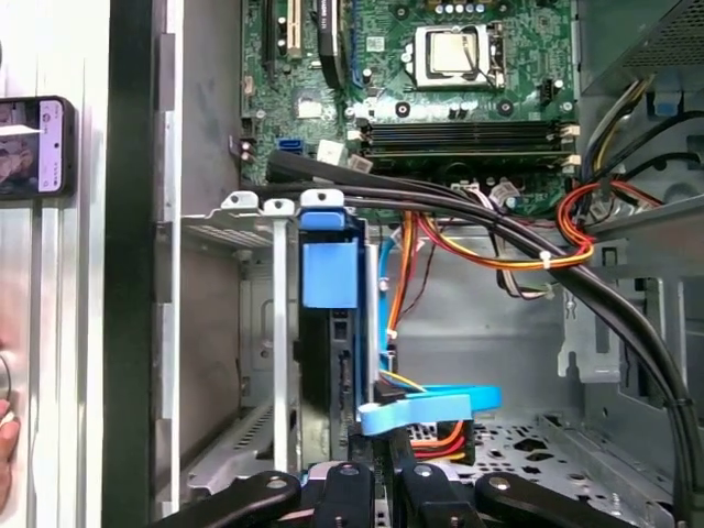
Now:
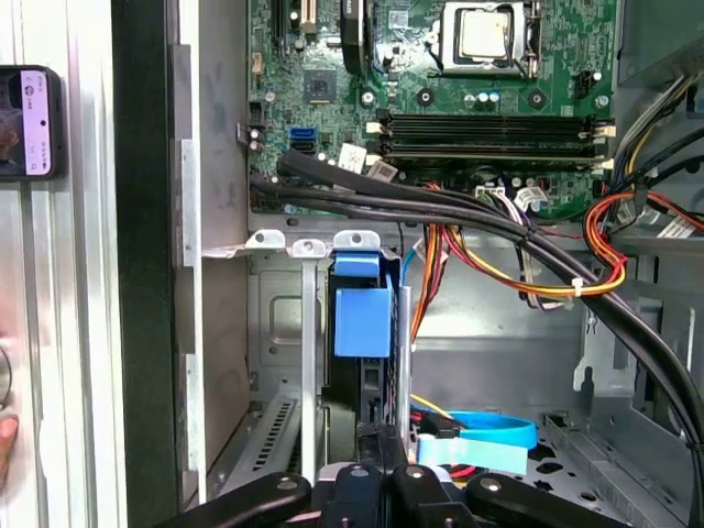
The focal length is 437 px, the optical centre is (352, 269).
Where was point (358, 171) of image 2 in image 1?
[335, 163]
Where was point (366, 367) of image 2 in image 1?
[335, 320]
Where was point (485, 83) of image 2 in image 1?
[456, 94]
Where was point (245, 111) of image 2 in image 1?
[238, 126]
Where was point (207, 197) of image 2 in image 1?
[196, 190]
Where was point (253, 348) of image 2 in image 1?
[245, 352]
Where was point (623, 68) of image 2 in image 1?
[583, 79]
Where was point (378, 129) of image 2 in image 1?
[358, 136]
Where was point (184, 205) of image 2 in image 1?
[166, 167]
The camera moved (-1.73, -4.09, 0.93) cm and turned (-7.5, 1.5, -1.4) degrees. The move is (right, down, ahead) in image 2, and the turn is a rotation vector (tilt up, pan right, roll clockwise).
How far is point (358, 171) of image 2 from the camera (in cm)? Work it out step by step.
Match in image 1: (335, 163)
Lens distortion: small
Corrected for the turn = (335, 163) rotated by (7.5, -1.5, 1.4) degrees = (326, 99)
Disparity in y = 99 - 171 = -72 px
Pixels from centre = 99 - 269 = -170 px
Depth = (focal length × move down - pixels from centre × move ahead) / disparity = (437 × (-4.09) - (-170) × 0.93) / (-72) = (-1787.33 - (-158.1)) / (-72) = -1629.23 / (-72) = 22.6 cm
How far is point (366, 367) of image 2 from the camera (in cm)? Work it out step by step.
Match in image 1: (335, 320)
Lens distortion: small
Corrected for the turn = (335, 320) rotated by (7.5, -1.5, 1.4) degrees = (323, 262)
Disparity in y = 262 - 367 = -105 px
Pixels from centre = 262 - 269 = -7 px
Depth = (focal length × move down - pixels from centre × move ahead) / disparity = (437 × (-4.09) - (-7) × 0.93) / (-105) = (-1787.33 - (-6.51)) / (-105) = -1780.82 / (-105) = 17.0 cm
